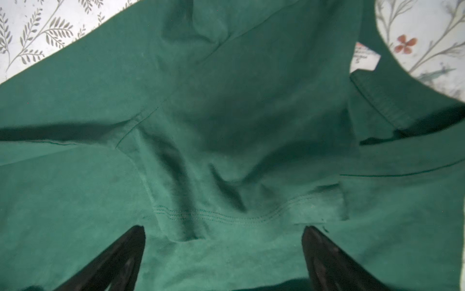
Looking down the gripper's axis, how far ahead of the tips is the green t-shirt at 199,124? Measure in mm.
about 74 mm
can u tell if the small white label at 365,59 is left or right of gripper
right
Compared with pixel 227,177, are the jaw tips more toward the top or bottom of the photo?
bottom
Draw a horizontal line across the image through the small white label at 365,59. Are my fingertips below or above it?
below
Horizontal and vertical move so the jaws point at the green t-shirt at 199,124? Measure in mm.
left: 20 mm, up: 35 mm
